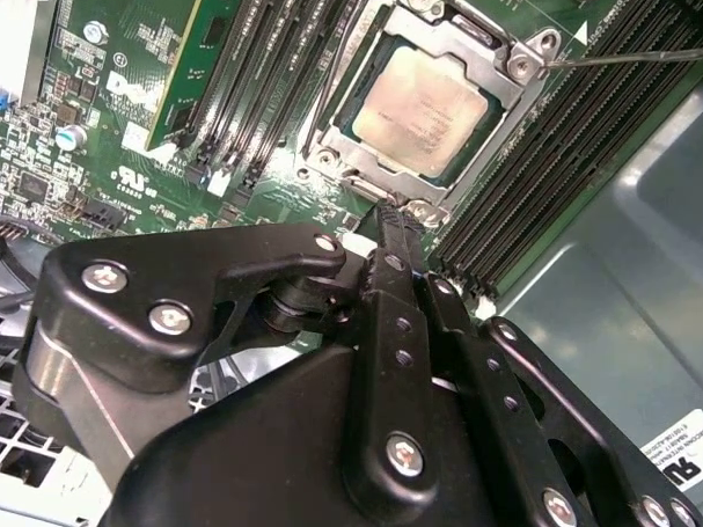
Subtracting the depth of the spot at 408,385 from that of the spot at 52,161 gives 122 millimeters.
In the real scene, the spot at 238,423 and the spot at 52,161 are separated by 189 millimeters, point to point.
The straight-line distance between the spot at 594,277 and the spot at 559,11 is 104 millimeters.
